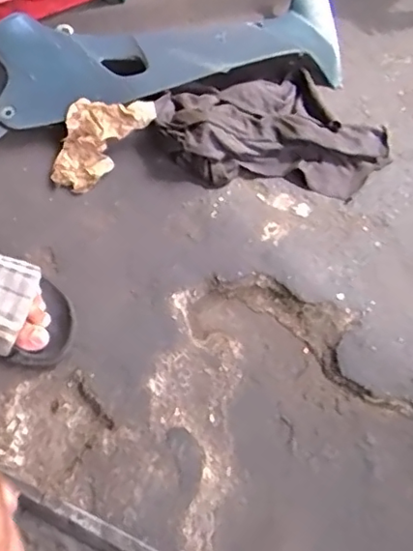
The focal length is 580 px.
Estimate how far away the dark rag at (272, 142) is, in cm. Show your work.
Endpoints: (156, 118), (388, 140)
Physical size ≈ 34.6 cm
Apparent size = √((388 - 156)² + (140 - 118)²) = 233 px
Depth = focal length · physical size / apparent size = 580 · 34.6 / 233 = 86.1 cm
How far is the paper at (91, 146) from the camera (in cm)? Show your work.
Endpoints: (150, 101), (73, 193)
Physical size ≈ 17.7 cm
Apparent size = √((150 - 73)² + (193 - 101)²) = 120 px
Depth = focal length · physical size / apparent size = 580 · 17.7 / 120 = 85.5 cm
